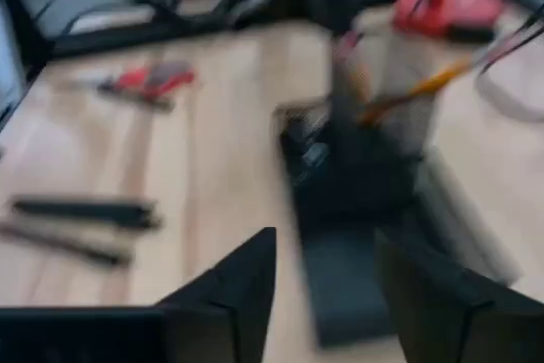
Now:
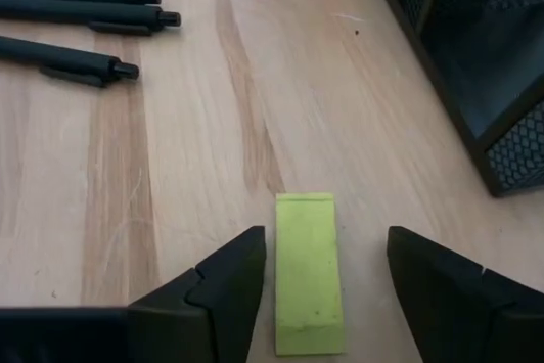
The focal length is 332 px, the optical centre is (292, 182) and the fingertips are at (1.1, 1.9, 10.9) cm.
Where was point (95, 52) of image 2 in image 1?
[113, 245]
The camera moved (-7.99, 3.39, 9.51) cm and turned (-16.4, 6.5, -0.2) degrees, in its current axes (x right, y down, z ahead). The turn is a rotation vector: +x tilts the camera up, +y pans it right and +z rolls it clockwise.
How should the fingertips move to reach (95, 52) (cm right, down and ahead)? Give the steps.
Same point in image 1: (113, 245)
Lens distortion: small
Without the rotation = (113, 245) rotated by (16.4, -6.5, 0.2) degrees = (64, 149)
Disparity in y = 149 - 52 = 97 px
Pixels from centre = 149 - 182 = -33 px
Depth = (focal length * move down - pixels from centre * move ahead) / disparity = (332 * 3.39 - (-33) * 9.51) / 97 = (1125.48 - (-313.83)) / 97 = 1439.31 / 97 = 14.8 cm
Right of the camera ~ -8.9 cm
Down from the camera ~ -5.9 cm
Offset = (right, down, depth) - fingertips = (-8.9, -5.9, 14.8) - (1.1, 1.9, 10.9) = (-10.0, -7.8, 3.9) cm
Between the fingers? no
